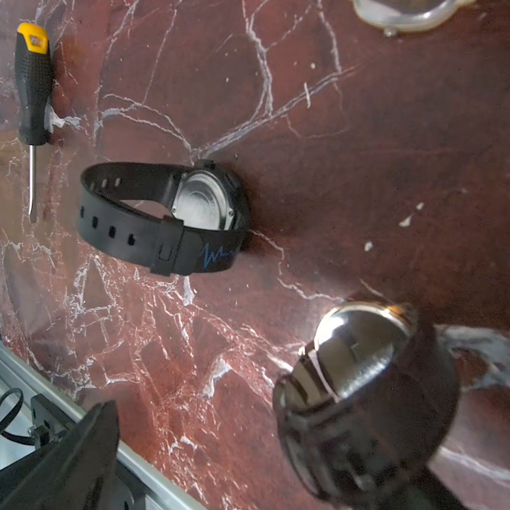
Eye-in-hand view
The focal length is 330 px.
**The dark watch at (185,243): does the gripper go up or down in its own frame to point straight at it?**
Go up.

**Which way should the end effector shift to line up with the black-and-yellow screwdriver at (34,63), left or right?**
Going by the photo, left.

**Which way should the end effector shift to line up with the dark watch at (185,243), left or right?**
Going by the photo, left.

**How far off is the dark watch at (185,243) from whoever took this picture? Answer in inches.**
It's roughly 4.9 in from the lens.

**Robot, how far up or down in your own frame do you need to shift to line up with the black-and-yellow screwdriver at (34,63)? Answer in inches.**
You need 3.3 in up.

